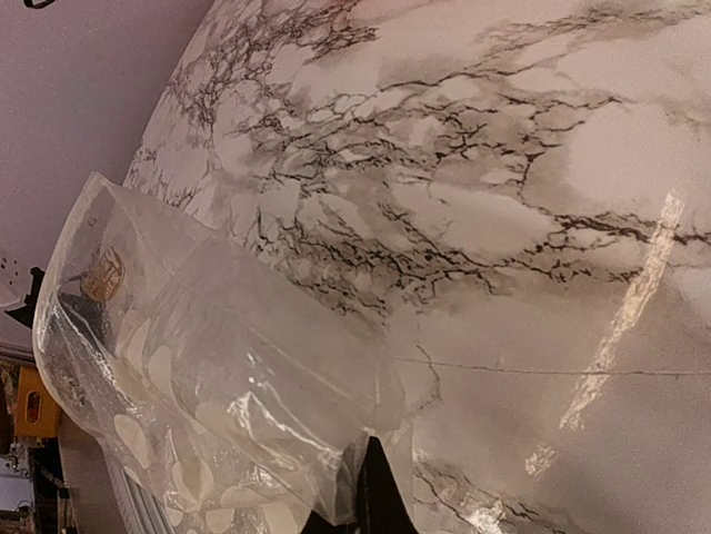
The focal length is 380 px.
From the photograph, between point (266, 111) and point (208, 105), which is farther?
point (208, 105)

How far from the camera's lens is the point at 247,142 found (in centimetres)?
28.4

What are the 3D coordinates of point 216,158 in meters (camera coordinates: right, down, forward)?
(-0.116, -0.094, 0.319)

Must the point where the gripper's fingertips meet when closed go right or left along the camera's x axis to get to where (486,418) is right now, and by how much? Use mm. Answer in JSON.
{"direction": "right", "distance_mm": 46}

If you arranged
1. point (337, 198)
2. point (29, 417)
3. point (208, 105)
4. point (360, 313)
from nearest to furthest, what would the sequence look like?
point (360, 313) < point (337, 198) < point (208, 105) < point (29, 417)

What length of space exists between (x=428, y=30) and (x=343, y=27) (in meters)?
0.083

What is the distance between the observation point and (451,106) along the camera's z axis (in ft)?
0.520

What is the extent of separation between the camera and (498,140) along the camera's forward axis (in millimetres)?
139

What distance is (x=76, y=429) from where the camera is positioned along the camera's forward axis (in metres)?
0.556

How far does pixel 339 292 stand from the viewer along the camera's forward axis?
17.8 cm

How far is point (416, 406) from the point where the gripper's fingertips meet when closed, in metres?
0.050

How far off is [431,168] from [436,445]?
112 mm

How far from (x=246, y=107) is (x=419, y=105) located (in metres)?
0.190

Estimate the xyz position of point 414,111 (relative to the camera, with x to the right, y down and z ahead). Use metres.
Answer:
(0.033, -0.073, 0.173)

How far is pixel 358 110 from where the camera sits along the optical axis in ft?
0.661

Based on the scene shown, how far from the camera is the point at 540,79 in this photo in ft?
0.427

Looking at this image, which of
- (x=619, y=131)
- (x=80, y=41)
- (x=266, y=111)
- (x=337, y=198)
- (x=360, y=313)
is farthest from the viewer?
(x=80, y=41)

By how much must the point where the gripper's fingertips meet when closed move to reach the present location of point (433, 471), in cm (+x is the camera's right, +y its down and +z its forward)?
(3.1, 2.4, 3.1)

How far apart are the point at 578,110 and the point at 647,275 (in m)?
0.066

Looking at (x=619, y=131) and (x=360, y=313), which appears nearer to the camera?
(x=619, y=131)

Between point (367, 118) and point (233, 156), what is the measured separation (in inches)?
5.59

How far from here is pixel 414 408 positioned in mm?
137

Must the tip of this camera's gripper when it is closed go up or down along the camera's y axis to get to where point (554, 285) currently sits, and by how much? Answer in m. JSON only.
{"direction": "up", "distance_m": 0.045}

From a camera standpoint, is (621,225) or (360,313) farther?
(360,313)

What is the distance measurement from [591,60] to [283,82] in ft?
0.721

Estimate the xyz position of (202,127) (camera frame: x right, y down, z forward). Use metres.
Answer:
(-0.152, -0.144, 0.369)

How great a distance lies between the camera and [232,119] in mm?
318
